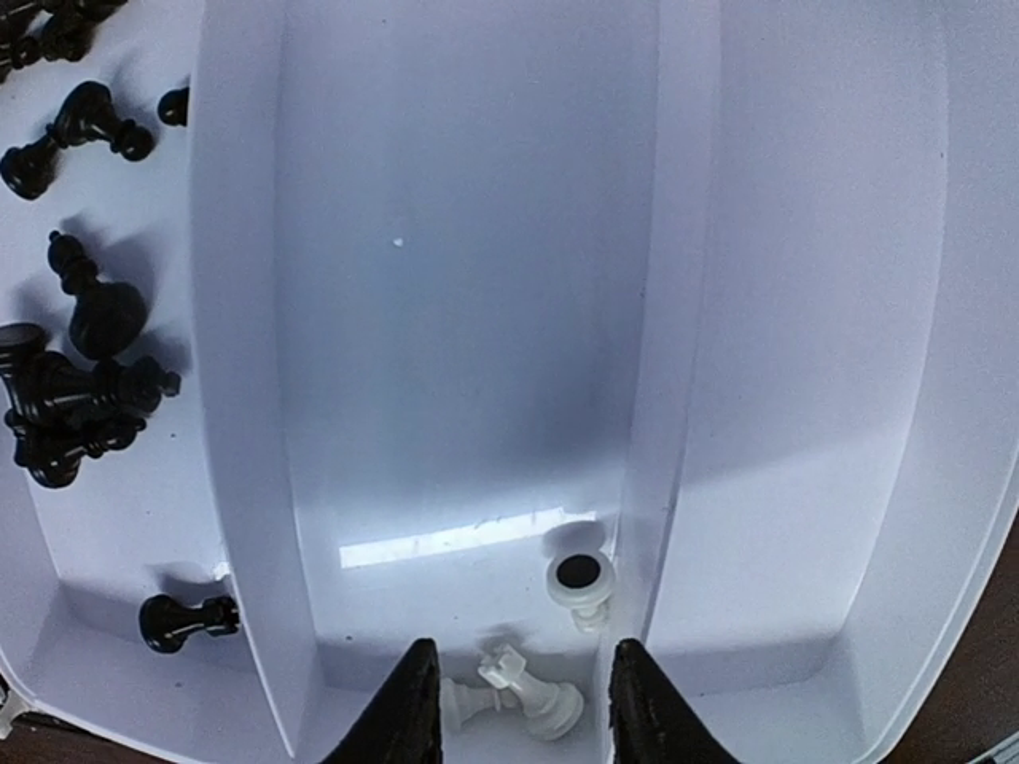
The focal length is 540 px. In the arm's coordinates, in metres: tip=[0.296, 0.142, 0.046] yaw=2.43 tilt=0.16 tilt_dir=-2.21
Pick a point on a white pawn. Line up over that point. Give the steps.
White pawn: pixel (553, 707)
Going straight down, the gripper lands at: (526, 569)
Gap right in the picture ≈ 0.006 m
Gap up in the picture ≈ -0.041 m
Picture right, in the arm's axes = (cos(yaw), sin(yaw)) = (cos(2.43), sin(2.43)) = (-0.757, 0.653)
Picture up, in the arm's axes = (-sin(yaw), cos(yaw)) = (-0.653, -0.757)
Move = gap right × picture right + gap up × picture up = 0.006 × (-0.757, 0.653) + (-0.041) × (-0.653, -0.757) = (0.022, 0.035) m
Target = tip + move = (0.296, 0.142) + (0.022, 0.035) = (0.318, 0.177) m
Length of the move = √(0.022² + 0.035²) = 0.041 m
Lined up before the move (within 0.02 m)? 0.041 ≥ 0.02, so no
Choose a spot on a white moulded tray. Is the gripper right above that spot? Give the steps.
White moulded tray: pixel (515, 282)
Going straight down, the gripper lands at: (526, 569)
Gap right in the picture ≈ -0.001 m
Gap up in the picture ≈ 0.068 m
Picture right, in the arm's axes = (cos(yaw), sin(yaw)) = (cos(2.43), sin(2.43)) = (-0.757, 0.653)
Picture up, in the arm's axes = (-sin(yaw), cos(yaw)) = (-0.653, -0.757)
Move = gap right × picture right + gap up × picture up = -0.001 × (-0.757, 0.653) + 0.068 × (-0.653, -0.757) = (-0.044, -0.052) m
Target = tip + move = (0.296, 0.142) + (-0.044, -0.052) = (0.252, 0.090) m
Length of the move = √((-0.044)² + (-0.052)²) = 0.068 m
Lined up (within 0.02 m)? 0.068 ≥ 0.02, so no
